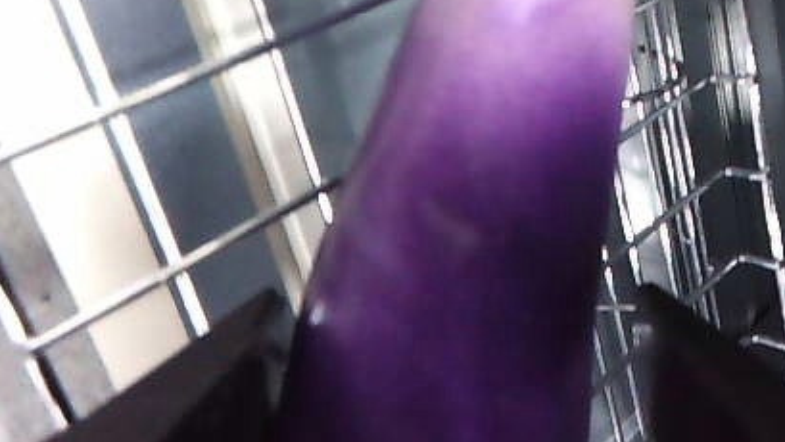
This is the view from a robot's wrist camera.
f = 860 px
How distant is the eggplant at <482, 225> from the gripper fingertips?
2.4 cm
